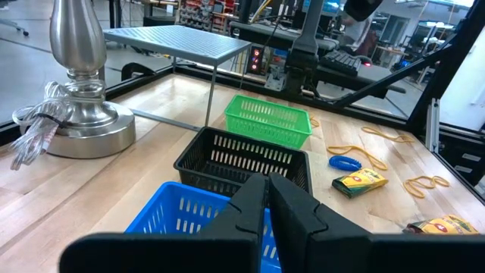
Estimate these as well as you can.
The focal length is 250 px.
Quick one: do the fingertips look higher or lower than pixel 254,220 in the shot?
higher
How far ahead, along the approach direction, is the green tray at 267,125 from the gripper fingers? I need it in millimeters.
295
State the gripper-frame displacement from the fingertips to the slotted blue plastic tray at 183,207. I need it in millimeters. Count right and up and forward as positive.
(-70, -88, 104)
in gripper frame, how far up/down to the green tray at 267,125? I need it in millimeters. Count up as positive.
-63
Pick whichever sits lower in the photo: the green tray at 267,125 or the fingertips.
the fingertips
